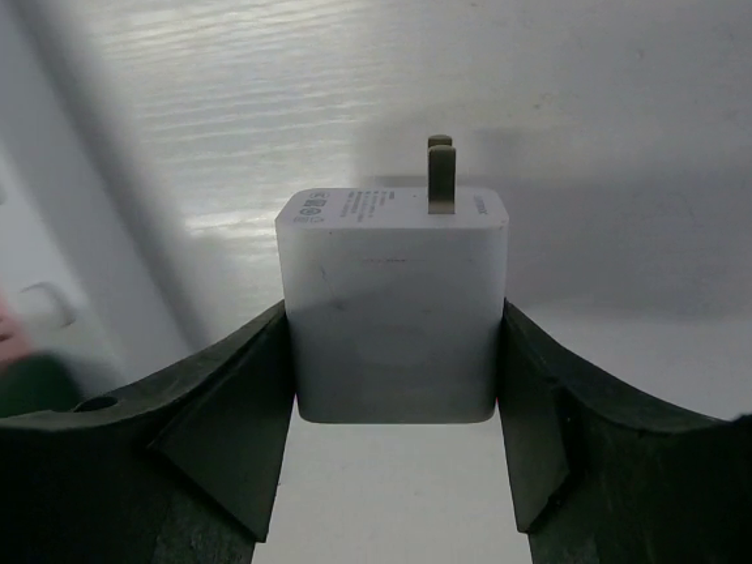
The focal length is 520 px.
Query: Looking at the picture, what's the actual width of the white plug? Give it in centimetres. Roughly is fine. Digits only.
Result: 5
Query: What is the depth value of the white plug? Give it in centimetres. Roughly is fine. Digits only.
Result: 12
